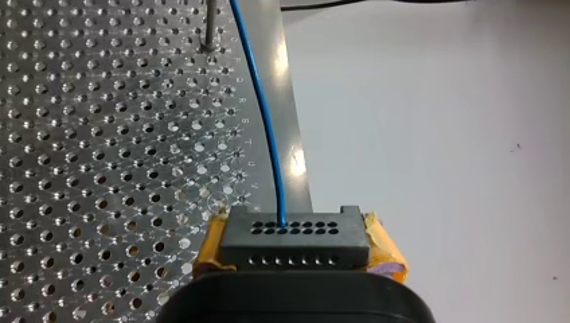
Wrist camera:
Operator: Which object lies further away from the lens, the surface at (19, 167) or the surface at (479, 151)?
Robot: The surface at (479, 151)
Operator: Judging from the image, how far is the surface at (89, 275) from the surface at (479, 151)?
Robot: Approx. 118.3 centimeters
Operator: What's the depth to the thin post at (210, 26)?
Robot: Approx. 34.8 centimeters
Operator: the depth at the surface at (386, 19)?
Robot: Approx. 130.0 centimeters
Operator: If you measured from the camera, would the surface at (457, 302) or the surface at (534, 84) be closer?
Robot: The surface at (457, 302)
